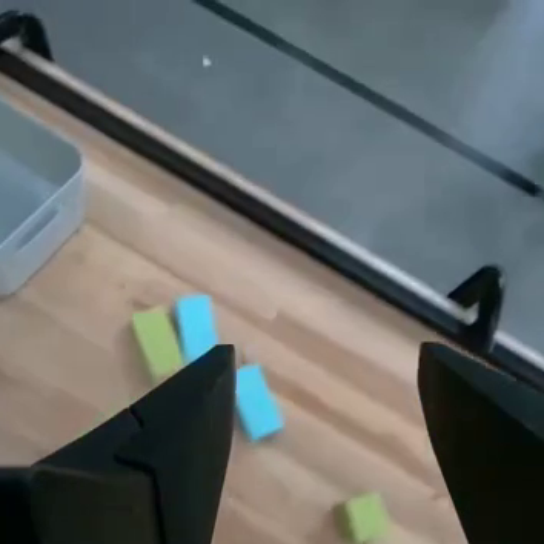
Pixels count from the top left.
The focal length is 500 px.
Operator: wrist view, how much up or down to line the jaws with the small green cube at (x=363, y=509)?
Robot: You need 252 mm down.
Operator: From the tips of the fingers, how far forward along the approach axis is the small green cube at (x=363, y=509)?
Robot: 206 mm from the fingertips.
Operator: How far left or right should I steer the arm to line up with the yellow-green block at (x=151, y=321)?
Robot: About 129 mm left, I think.
Operator: Going 200 mm along the direction the fingers point: short of the yellow-green block at (x=151, y=321) still?
Robot: yes
Operator: to reach the small green cube at (x=363, y=509) do the jaws go right?
Robot: yes
